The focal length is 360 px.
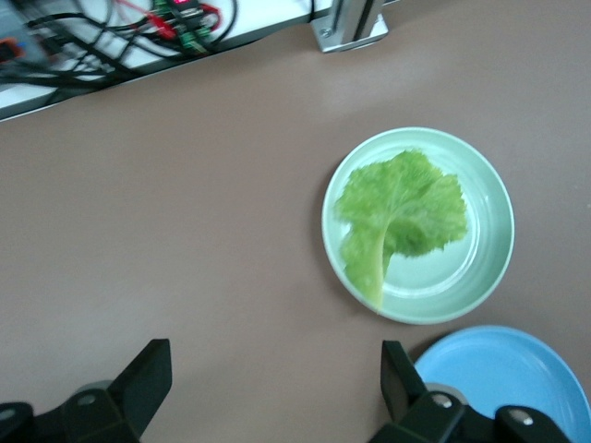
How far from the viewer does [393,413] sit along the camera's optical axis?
129 millimetres

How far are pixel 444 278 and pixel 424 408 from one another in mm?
293

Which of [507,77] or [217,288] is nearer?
[217,288]

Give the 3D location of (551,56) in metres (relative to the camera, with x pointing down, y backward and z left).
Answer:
(-0.200, -0.420, -0.299)

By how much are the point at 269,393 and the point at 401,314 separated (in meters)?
0.151

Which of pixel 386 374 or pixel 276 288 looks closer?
pixel 386 374

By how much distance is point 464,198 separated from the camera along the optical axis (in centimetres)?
38.5

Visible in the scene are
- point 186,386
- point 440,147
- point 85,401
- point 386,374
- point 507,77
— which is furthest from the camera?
point 507,77

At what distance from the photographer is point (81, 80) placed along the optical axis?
374mm

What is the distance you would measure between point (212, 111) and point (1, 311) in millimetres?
288

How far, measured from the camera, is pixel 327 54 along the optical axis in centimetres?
40.2

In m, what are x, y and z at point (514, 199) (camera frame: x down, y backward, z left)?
(-0.029, -0.394, -0.240)

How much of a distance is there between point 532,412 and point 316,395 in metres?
0.288

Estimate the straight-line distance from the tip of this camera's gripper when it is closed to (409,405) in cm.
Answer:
7.0

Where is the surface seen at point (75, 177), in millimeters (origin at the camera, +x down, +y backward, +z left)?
(-49, -366, 230)

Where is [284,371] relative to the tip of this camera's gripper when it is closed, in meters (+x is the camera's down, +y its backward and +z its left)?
(0.083, -0.191, 0.003)

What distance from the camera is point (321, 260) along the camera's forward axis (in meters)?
0.372

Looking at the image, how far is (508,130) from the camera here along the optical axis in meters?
0.404

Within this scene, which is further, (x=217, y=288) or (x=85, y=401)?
(x=217, y=288)

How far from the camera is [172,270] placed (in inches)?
14.21

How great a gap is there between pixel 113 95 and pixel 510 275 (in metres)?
0.468

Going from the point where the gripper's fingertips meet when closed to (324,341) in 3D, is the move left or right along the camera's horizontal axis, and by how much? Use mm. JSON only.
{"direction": "right", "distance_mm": 37}

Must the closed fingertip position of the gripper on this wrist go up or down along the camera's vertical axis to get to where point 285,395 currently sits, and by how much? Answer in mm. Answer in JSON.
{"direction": "down", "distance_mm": 106}

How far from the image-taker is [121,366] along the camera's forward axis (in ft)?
1.135

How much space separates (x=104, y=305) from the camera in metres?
0.352

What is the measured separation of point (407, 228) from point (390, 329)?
106mm

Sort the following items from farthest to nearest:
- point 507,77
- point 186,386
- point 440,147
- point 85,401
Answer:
1. point 507,77
2. point 440,147
3. point 186,386
4. point 85,401
